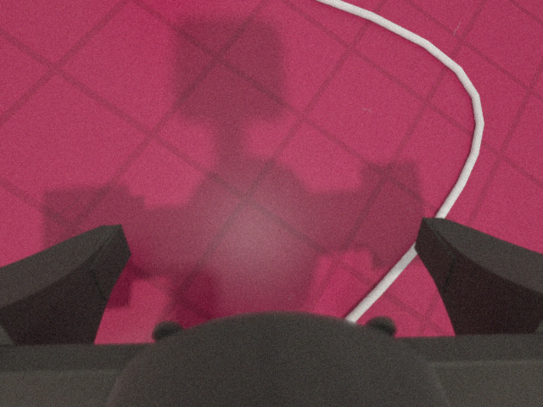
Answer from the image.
Report the depth value at the surface at <330, 246>.

0.141 m.

How far is the surface at <273, 192> from where the picture was taken?

0.141 m.

How far is the surface at <435, 308> from me, looking through this camera?

0.145 m.

Determine the distance from the surface at <234, 147> to the surface at <24, 13>.

0.106 m.

The surface at <234, 147> — depth?

0.142 m.

Please verify whether the lens is less than 0.07 m from the surface at <24, 13>. Yes or no?

No.

What depth would a depth sensor at the camera report for the surface at <293, 112>?

0.151 m.

